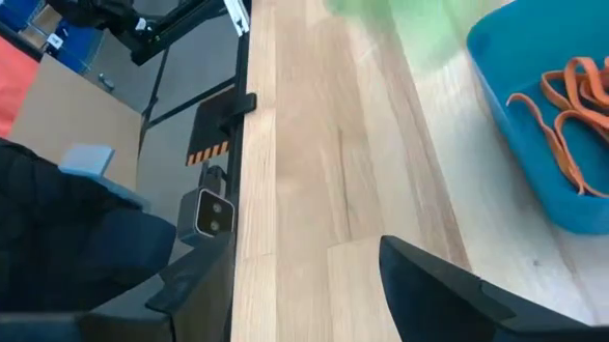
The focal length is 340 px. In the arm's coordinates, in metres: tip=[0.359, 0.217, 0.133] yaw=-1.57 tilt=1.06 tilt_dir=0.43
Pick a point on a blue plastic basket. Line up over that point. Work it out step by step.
Blue plastic basket: at (536, 32)
Where the gripper would land: (433, 316)
Offset right in the image ≈ 0.104 m
Offset up in the image ≈ 0.146 m
Image right, in the arm's axes = (cos(yaw), sin(yaw)) = (cos(-1.57), sin(-1.57)) = (0.001, -1.000)
Image up, in the arm's axes = (-sin(yaw), cos(yaw)) = (1.000, 0.001)
Move = offset right * image right + offset up * image up = 0.104 * (0.001, -1.000) + 0.146 * (1.000, 0.001) = (0.146, -0.104) m
Goal = tip + move = (0.359, 0.217) + (0.146, -0.104) = (0.505, 0.113) m
Length of the move = sqrt(0.146^2 + (-0.104)^2) = 0.179 m
Lined up before the move (within 0.02 m)? 0.179 >= 0.02, so no
